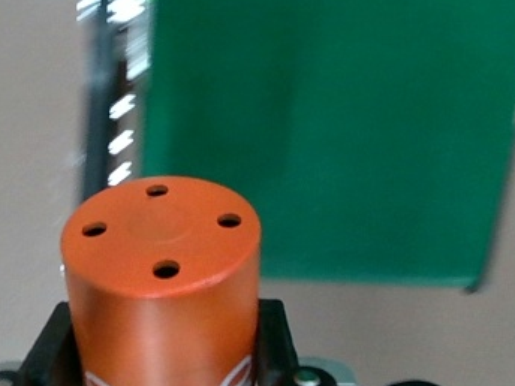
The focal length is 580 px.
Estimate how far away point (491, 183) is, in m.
0.235
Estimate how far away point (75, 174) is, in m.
0.301
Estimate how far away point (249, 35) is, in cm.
21.9
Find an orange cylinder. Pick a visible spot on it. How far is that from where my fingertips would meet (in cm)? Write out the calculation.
Where the fingertips would meet: pixel (170, 332), depth ≈ 16.4 cm
Orange cylinder: pixel (160, 252), depth ≈ 12.1 cm
Ahead = object depth − fingertip depth = 12.1 − 16.4 = -4.3 cm
Right of the fingertips ≈ 0.1 cm
Down from the fingertips ≈ -3.3 cm
Total distance = √(ahead² + right² + down²) = √((-4.3)² + 0.1² + (-3.3)²) = 5.4 cm
